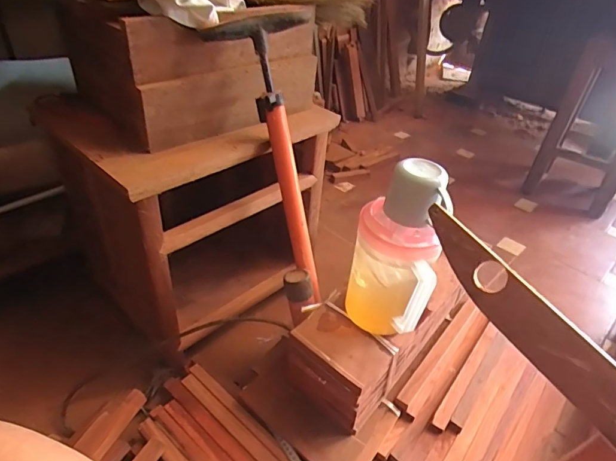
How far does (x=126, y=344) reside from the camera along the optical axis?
932 mm

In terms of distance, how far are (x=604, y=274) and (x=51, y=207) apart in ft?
5.362

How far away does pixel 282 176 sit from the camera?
77.7 cm

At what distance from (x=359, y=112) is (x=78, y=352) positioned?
168.7 cm

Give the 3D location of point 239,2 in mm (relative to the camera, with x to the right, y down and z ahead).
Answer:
(-117, -391, 721)

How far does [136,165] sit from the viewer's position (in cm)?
63.9

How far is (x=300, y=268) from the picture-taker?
0.829 meters

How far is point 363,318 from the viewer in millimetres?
735

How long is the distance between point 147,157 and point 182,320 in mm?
414

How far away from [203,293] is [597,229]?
56.41 inches

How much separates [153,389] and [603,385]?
2.774ft

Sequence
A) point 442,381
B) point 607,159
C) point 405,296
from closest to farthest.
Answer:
1. point 405,296
2. point 442,381
3. point 607,159

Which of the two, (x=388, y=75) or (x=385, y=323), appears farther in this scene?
(x=388, y=75)

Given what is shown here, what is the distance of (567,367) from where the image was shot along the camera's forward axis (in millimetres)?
218

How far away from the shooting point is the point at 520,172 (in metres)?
1.874

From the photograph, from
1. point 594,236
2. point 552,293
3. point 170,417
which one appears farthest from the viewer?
point 594,236

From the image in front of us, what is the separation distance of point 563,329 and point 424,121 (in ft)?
7.084

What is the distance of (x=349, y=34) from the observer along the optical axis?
82.04 inches

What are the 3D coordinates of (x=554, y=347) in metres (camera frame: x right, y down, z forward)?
(0.129, 0.061, 0.222)

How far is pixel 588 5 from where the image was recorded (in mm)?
2128

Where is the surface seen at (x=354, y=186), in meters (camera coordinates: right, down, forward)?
(0.182, -0.171, 1.654)

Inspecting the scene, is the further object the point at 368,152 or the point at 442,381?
the point at 368,152
